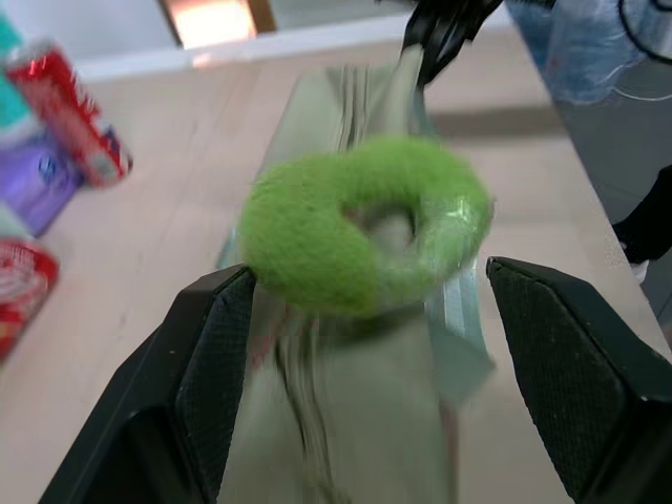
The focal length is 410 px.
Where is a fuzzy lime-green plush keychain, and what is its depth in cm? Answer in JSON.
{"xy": [305, 249], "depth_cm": 9.6}
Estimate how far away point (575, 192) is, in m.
0.34
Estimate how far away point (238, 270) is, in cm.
9.8
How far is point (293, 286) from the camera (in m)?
0.10
